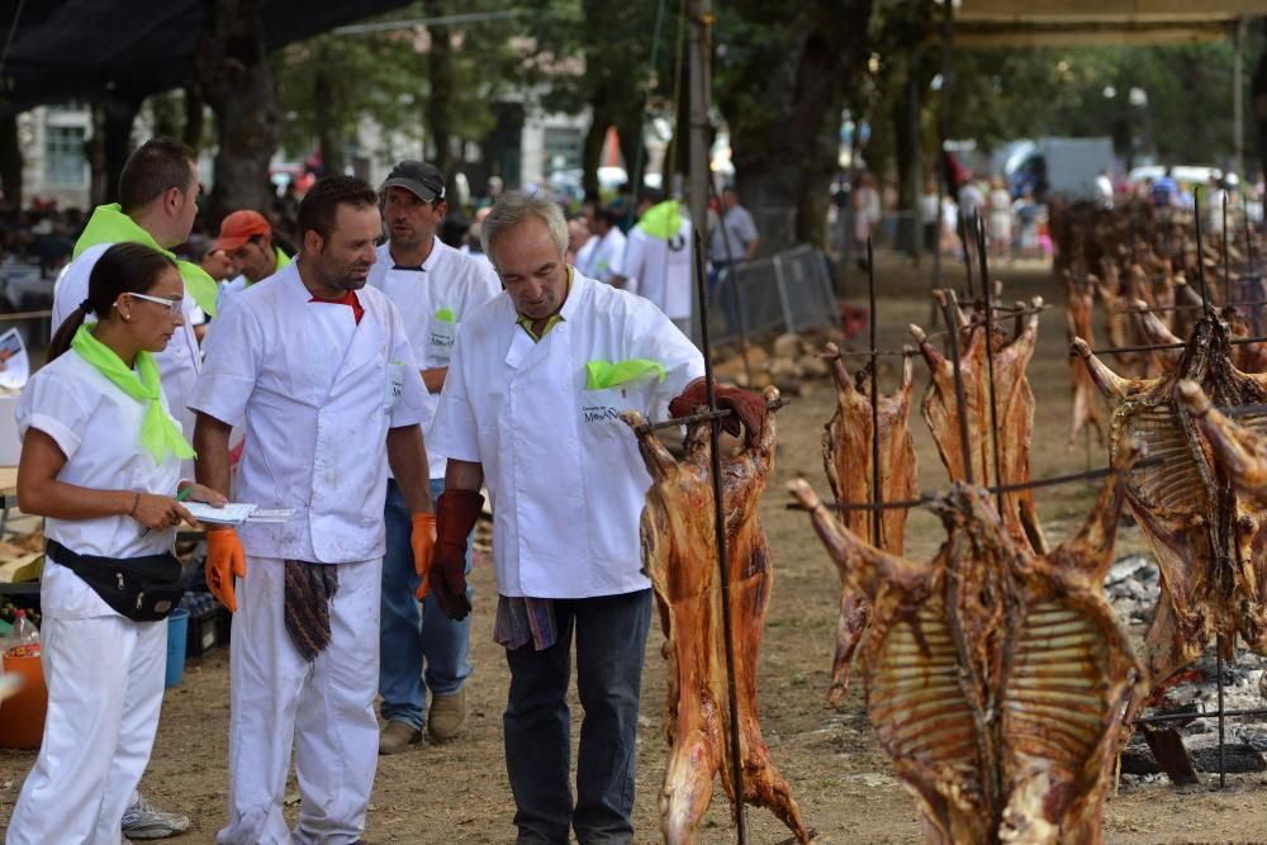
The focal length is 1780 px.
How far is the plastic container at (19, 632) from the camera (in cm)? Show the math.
Edges: (18, 612), (18, 650)
Real size ≈ 15.9 cm
Size in the image = 650 - 612 = 38 px
Depth = focal length · real size / size in the image = 1780 · 15.9 / 38 = 744.8 cm
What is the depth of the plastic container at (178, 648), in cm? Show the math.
Edges: (179, 608), (175, 686)
Real size ≈ 35.6 cm
Size in the image = √((179 - 175)² + (686 - 608)²) = 78 px
Depth = focal length · real size / size in the image = 1780 · 35.6 / 78 = 812.4 cm
